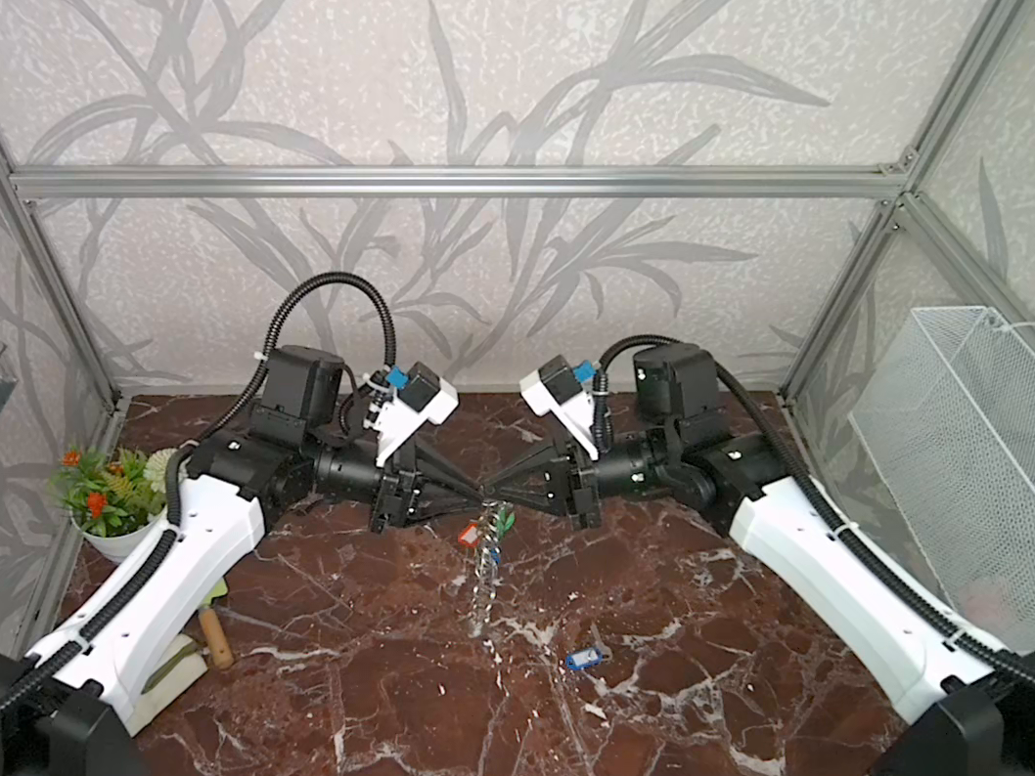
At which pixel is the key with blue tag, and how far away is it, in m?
(591, 657), 0.927 m
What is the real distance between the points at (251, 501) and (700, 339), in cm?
93.5
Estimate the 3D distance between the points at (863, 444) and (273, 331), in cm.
75.1
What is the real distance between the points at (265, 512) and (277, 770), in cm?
42.7
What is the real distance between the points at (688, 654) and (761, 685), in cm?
9.2
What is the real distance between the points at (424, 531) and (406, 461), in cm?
42.6
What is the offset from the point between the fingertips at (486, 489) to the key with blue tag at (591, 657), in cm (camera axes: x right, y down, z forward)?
15.6, 22.8, 23.4
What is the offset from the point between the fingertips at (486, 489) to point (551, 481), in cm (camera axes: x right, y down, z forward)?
5.8, -0.8, -2.1
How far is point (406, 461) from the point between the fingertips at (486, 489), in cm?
9.3
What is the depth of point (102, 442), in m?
1.224
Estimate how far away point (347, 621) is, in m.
0.968
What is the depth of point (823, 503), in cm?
53.7
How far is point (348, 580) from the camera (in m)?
1.008
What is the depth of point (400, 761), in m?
0.849
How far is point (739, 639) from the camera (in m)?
0.956
